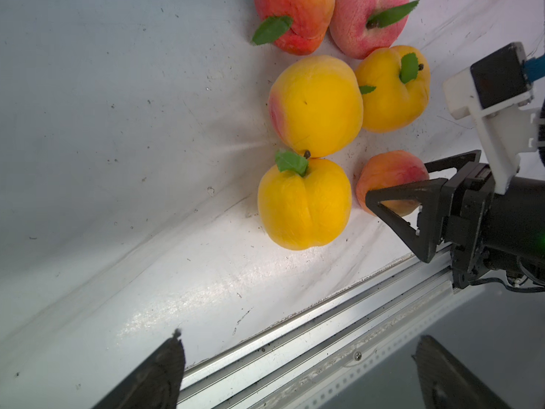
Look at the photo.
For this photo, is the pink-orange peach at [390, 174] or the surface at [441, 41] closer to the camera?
pink-orange peach at [390, 174]

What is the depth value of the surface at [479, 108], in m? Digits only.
0.158

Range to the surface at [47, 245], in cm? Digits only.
18.0

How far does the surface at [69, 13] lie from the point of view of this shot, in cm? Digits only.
17.9

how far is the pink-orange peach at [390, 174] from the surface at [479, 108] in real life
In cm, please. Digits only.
8.0

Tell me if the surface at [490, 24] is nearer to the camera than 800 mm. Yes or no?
Yes.

